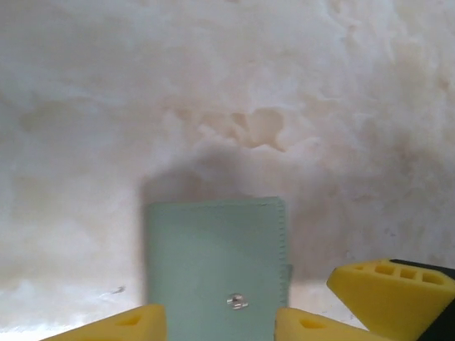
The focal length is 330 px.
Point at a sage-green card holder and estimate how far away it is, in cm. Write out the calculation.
Pixel: (213, 249)
Edges: (152, 303), (287, 296)
Span in pixels = sqrt((287 - 152)^2 + (303 - 296)^2) = 135 px
Physical span ≈ 7.1 cm
Depth = focal length * physical span / span in pixels = 330 * 7.1 / 135 = 17.4 cm
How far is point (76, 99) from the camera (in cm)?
15.6
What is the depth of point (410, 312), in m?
0.18
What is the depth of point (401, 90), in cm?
27.4
